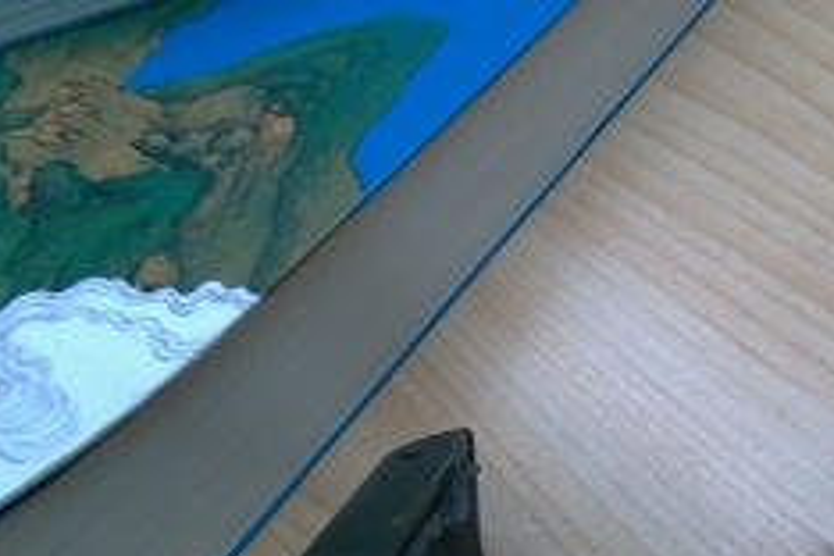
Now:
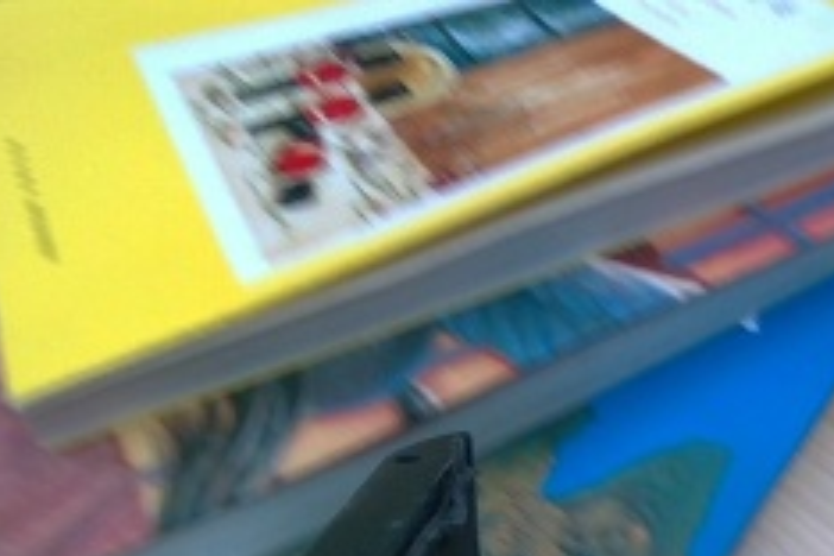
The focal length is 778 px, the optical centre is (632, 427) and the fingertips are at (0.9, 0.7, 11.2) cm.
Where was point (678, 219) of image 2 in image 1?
out of view
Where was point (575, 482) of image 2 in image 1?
[186, 69]
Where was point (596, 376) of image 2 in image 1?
out of view
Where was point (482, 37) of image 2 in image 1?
out of view
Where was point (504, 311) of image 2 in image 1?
out of view
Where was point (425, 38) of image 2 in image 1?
out of view
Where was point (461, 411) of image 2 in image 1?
out of view
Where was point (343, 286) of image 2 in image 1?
out of view
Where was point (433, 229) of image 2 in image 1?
out of view
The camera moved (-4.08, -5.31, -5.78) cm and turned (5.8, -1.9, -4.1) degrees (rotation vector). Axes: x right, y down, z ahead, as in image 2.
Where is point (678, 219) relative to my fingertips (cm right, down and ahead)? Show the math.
Match in image 1: out of view, so can't triangulate
Depth by eye ≈ 18.7 cm
Right of the camera = (x - centre x) × depth / focal length = (678 - 632) × 18.7 / 778 = 1.1 cm
Down from the camera = (y - centre y) × depth / focal length = (219 - 427) × 18.7 / 778 = -5.0 cm
Offset = (right, down, depth) - fingertips = (1.1, -5.0, 18.7) - (0.9, 0.7, 11.2) = (0.2, -5.7, 7.5) cm
Between the fingers? no
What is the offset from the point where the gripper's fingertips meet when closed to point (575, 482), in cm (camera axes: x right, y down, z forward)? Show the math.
Match in image 1: (186, 69)
Lens distortion: small
Corrected for the turn = (186, 69) rotated by (-5.8, 1.9, 4.1) degrees = (259, 138)
Disparity in y = 138 - 482 = -344 px
Pixels from centre = 138 - 427 = -289 px
Depth = (focal length × move down - pixels from centre × move ahead) / disparity = (778 × (-5.31) - (-289) × (-5.78)) / (-344) = (-4131.18 - 1670.42) / (-344) = -5801.6 / (-344) = 16.9 cm
Right of the camera = (x - centre x) × depth / focal length = (575 - 632) × 16.9 / 778 = -1.2 cm
Down from the camera = (y - centre y) × depth / focal length = (482 - 427) × 16.9 / 778 = 1.2 cm
Offset = (right, down, depth) - fingertips = (-1.2, 1.2, 16.9) - (0.9, 0.7, 11.2) = (-2.1, 0.5, 5.7) cm
Between the fingers? no
